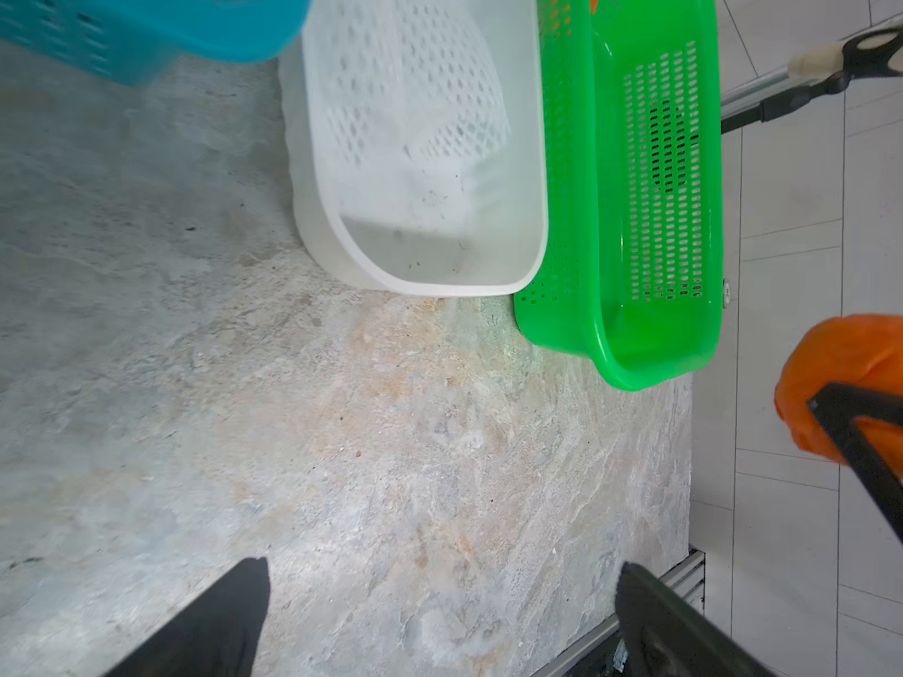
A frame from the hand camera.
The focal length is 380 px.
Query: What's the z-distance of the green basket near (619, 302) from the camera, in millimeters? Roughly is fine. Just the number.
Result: 448
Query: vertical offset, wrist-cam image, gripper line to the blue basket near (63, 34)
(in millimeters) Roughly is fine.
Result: 121 up
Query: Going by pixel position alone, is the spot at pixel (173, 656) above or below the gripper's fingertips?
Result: below
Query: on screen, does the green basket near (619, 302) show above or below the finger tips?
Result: above
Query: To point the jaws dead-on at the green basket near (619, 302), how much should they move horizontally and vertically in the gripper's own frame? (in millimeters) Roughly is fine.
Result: 204 right; 62 down
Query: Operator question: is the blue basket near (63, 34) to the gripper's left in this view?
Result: yes
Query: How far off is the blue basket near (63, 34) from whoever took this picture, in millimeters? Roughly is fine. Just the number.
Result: 127
